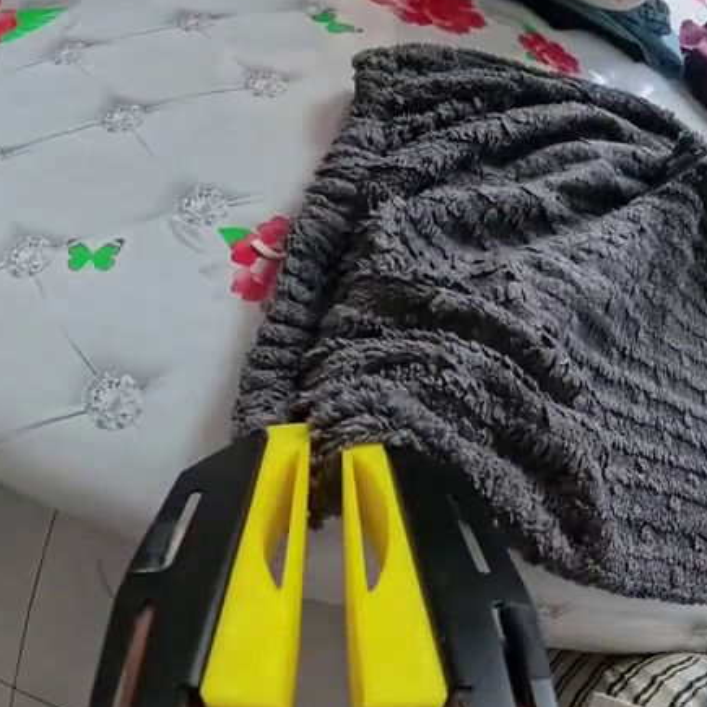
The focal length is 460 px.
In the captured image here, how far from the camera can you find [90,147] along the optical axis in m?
0.313

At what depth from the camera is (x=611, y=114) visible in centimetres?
38.0

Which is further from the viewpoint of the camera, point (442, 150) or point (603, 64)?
point (603, 64)

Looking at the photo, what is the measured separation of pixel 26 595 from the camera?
865mm

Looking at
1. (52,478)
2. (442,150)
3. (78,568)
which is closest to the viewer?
(52,478)

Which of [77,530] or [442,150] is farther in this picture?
[77,530]

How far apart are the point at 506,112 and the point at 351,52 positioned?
0.567 feet

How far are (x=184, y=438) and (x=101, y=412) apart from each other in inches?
2.13

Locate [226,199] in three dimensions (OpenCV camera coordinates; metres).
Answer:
(-0.090, -0.114, 0.320)

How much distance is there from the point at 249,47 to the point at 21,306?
31.4cm

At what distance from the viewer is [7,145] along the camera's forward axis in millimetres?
299

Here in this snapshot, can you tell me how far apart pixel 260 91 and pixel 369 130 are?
0.120 metres

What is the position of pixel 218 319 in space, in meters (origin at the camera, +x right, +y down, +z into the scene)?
(-0.085, -0.023, 0.283)

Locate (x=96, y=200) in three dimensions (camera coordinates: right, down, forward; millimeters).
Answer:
(-184, -118, 297)

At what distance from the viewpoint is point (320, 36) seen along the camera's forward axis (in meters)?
0.411

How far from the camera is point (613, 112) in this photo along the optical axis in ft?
1.291

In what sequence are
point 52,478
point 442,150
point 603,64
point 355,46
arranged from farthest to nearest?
1. point 603,64
2. point 355,46
3. point 442,150
4. point 52,478

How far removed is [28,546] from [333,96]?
119.9 centimetres

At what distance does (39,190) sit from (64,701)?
1.212 metres

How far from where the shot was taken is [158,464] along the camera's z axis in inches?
9.59

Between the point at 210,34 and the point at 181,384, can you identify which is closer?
the point at 181,384

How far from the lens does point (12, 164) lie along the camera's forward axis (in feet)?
0.962

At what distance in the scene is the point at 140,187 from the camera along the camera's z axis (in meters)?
0.308
